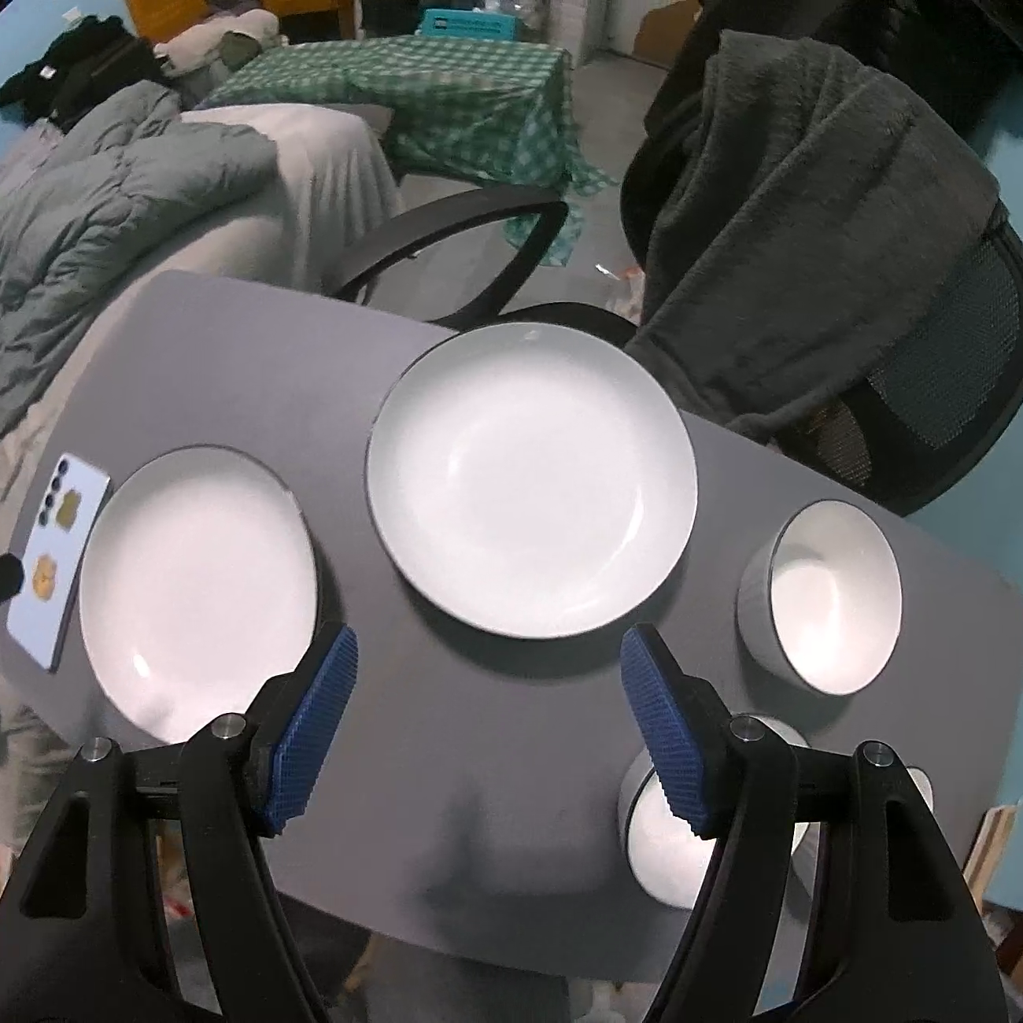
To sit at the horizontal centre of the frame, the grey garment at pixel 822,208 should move left.
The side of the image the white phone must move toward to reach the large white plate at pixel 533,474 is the right.
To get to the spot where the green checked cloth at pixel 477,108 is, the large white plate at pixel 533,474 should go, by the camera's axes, 0.058 metres left, 1.046 metres up and 0.704 metres forward.
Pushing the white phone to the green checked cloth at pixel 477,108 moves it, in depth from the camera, farther
